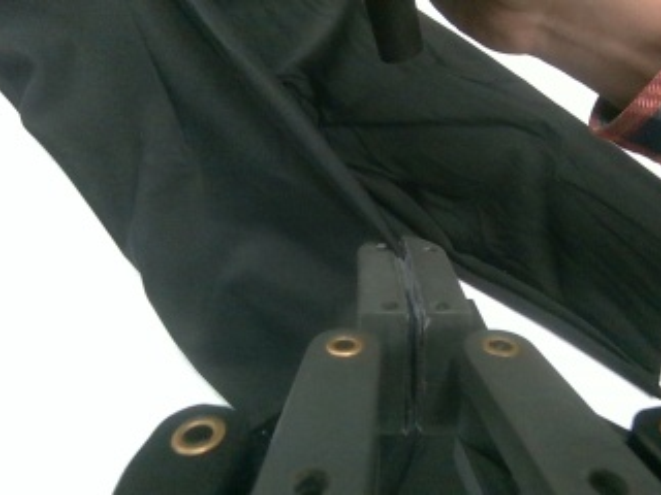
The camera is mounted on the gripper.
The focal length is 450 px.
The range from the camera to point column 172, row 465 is 2 in.
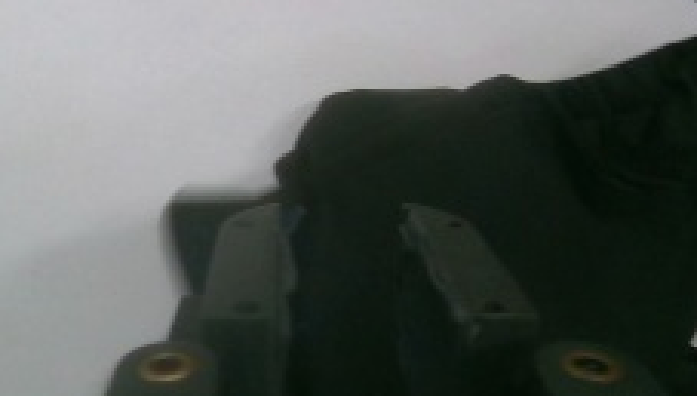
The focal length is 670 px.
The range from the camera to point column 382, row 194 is 9 in.
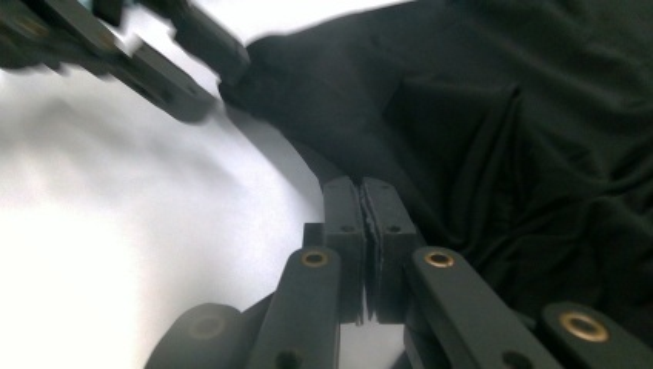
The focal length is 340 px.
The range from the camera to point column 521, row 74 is 8 in.
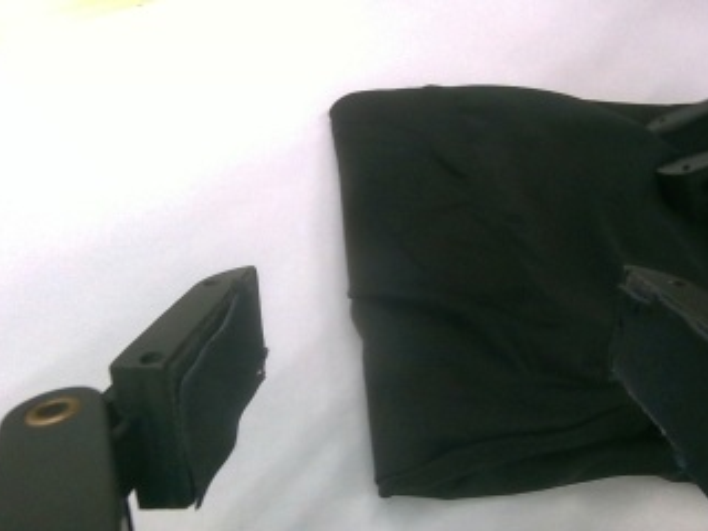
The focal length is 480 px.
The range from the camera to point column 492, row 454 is 6 in.
